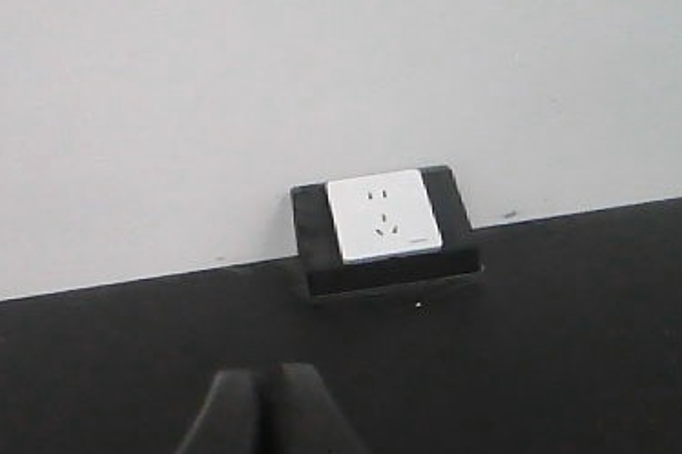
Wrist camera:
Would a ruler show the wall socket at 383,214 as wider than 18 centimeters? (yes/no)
no
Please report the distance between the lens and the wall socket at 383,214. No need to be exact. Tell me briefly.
Looks like 77 centimeters.
